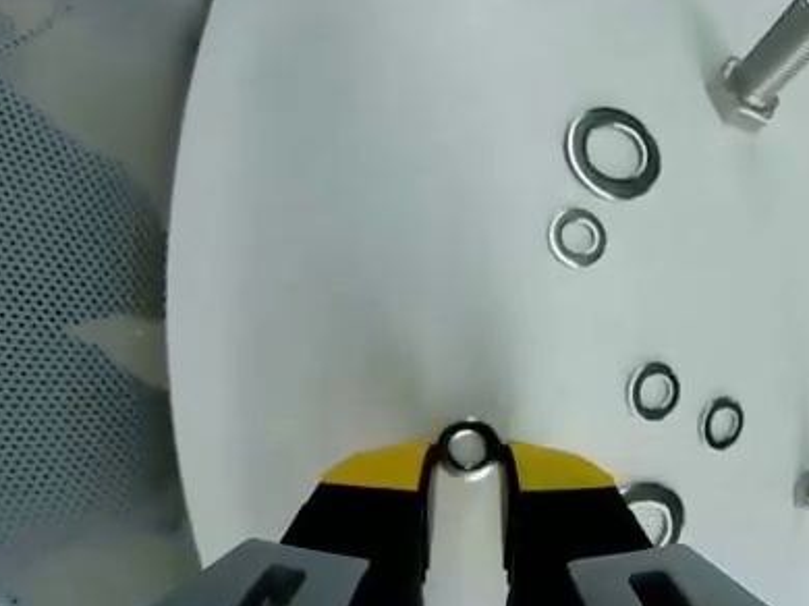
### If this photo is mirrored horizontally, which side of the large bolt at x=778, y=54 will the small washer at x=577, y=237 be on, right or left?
Right.

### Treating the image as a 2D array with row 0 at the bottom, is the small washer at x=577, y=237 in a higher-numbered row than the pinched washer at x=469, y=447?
Yes.

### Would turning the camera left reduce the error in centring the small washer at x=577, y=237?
No.

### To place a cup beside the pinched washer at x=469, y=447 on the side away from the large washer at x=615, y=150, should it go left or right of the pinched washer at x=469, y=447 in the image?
Left.

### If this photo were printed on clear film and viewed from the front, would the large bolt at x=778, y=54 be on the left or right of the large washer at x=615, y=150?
Right.

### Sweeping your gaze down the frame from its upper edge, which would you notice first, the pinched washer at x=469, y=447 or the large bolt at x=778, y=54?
The large bolt.

